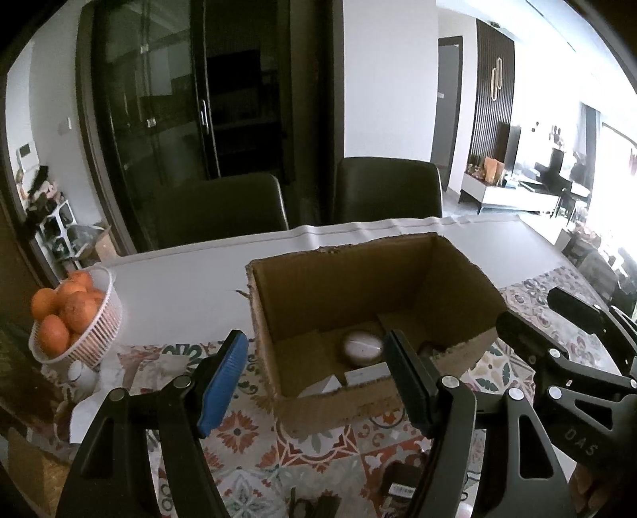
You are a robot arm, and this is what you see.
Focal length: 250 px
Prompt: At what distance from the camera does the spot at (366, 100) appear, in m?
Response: Estimated at 1.056 m.

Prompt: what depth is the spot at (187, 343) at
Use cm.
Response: Depth: 33.3 cm.

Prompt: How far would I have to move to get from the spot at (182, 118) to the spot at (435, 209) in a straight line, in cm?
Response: 134.2 cm

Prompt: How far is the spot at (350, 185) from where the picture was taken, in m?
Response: Looks like 0.729 m.

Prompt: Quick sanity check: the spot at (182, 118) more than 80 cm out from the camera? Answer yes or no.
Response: yes

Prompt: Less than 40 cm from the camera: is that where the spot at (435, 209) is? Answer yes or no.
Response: no

